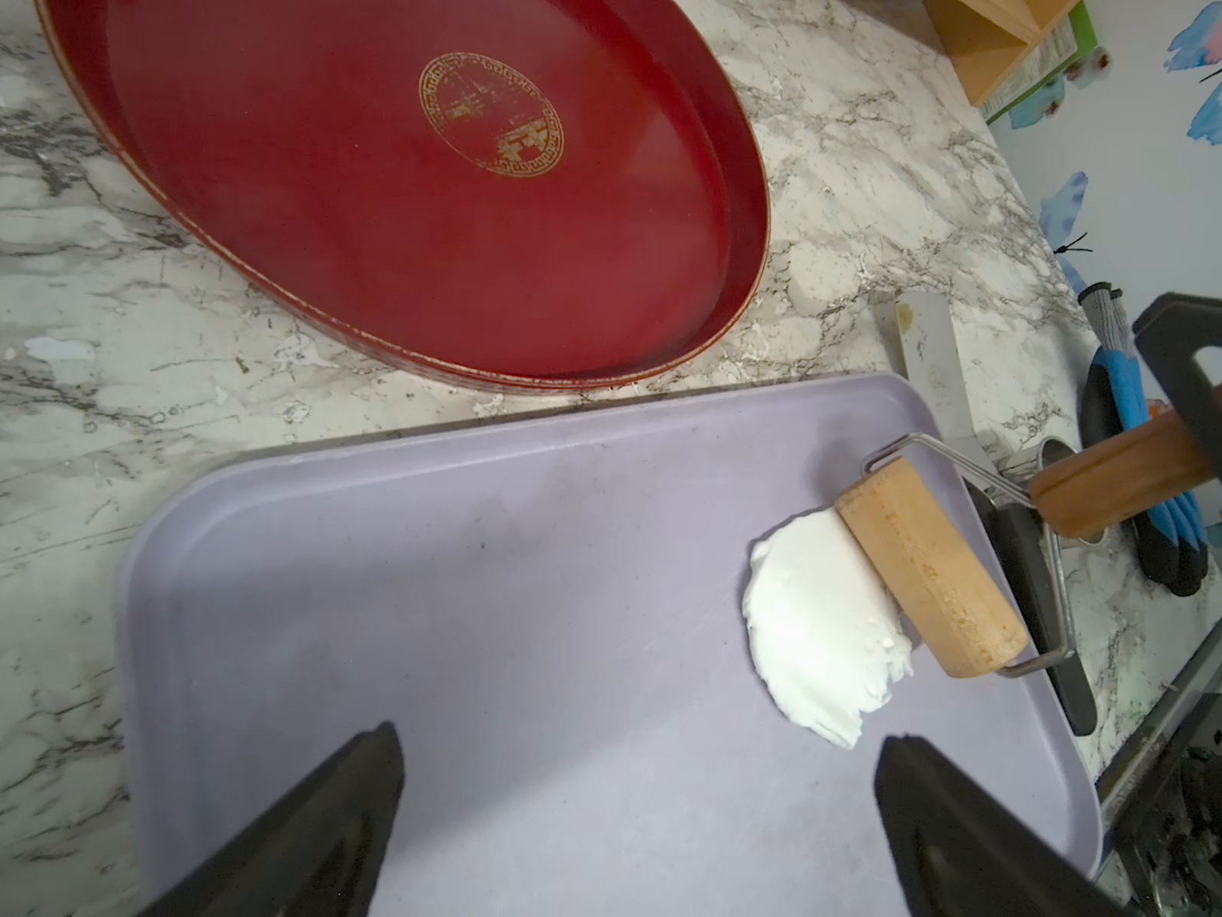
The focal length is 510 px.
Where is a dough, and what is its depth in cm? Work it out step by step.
Position in the image: (831, 647)
Edges: (763, 540), (873, 710)
Size in pixels = √((873 - 763)² + (710 - 540)²) = 202 px
Real size ≈ 9.1 cm
Distance from the camera = focal length · real size / size in pixels = 510 · 9.1 / 202 = 23.0 cm
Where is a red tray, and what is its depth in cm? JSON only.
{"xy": [480, 176], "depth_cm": 23.9}
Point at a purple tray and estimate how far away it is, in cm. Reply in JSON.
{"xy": [489, 584], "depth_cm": 18.6}
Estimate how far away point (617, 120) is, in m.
0.294
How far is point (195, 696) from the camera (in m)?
0.142
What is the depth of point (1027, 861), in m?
0.064
